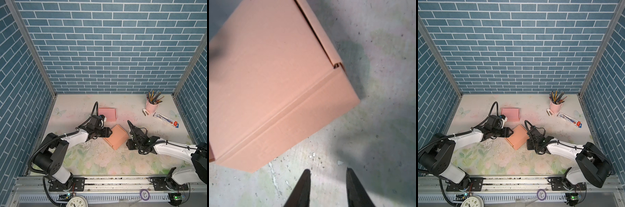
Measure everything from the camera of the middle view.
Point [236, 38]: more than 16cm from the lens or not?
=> no
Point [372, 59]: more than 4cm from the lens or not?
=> yes
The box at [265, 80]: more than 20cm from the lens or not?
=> no
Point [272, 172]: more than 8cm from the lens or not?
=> yes
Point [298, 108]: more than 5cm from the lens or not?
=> yes
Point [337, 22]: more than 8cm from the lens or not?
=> yes
